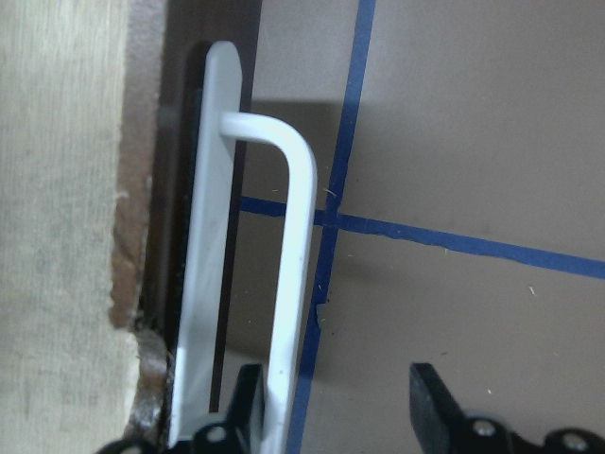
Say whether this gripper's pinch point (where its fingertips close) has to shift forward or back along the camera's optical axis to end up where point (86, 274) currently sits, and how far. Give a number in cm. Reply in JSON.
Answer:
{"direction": "forward", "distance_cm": 2.9}

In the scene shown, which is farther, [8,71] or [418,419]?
[8,71]

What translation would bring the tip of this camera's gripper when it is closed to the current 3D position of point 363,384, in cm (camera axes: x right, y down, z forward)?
(2.4, 4.2, 11.8)

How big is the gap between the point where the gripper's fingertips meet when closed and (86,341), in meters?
0.111

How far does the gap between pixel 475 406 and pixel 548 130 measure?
0.167 m

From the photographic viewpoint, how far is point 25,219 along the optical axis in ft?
0.645

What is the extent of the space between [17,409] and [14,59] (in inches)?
6.31

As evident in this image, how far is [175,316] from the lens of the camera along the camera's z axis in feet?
0.470

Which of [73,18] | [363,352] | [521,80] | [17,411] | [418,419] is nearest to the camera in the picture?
[418,419]

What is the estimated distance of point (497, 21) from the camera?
250mm

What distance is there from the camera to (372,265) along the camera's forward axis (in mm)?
273

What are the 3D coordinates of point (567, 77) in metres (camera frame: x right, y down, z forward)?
(0.145, -0.082, 0.242)

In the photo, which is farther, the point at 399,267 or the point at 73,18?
the point at 399,267

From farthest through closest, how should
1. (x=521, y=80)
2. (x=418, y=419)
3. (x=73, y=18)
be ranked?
(x=521, y=80) > (x=73, y=18) > (x=418, y=419)

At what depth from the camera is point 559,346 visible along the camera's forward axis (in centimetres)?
24.9

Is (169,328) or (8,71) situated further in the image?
(8,71)

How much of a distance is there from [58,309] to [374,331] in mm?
176

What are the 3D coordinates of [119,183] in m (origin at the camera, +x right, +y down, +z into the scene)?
(-0.057, -0.012, 0.132)

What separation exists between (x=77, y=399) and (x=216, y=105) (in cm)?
14.5

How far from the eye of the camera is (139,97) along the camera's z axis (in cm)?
12.8

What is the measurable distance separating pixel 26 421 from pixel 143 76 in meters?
0.175

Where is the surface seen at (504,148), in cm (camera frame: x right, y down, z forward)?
(11.3, -4.4, 25.2)

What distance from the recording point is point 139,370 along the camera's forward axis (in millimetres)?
142

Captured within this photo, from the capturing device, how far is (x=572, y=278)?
246 mm

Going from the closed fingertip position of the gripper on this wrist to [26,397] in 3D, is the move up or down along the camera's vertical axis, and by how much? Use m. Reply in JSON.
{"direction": "down", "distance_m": 0.020}

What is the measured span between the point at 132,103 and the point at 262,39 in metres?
0.180

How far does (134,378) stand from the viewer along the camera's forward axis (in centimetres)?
14.2
